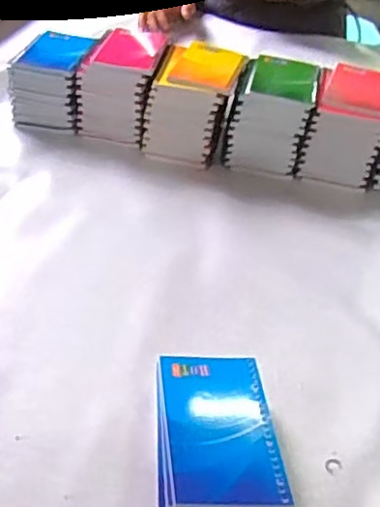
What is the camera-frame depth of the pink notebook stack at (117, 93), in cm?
83.7
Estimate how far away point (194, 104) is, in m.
0.773
